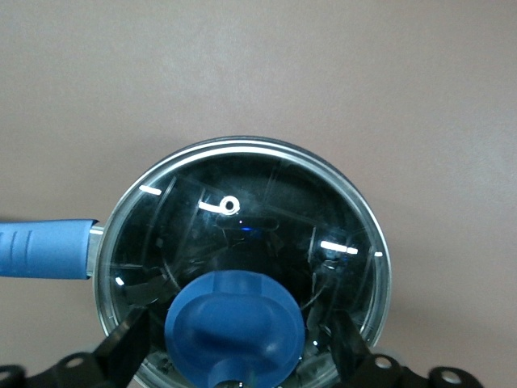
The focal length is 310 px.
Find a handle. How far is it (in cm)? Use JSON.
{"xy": [49, 250], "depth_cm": 18.4}
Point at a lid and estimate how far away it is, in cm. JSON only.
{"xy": [255, 205], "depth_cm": 17.2}
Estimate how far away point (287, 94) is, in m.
0.250
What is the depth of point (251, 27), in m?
0.242
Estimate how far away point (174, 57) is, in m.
0.246
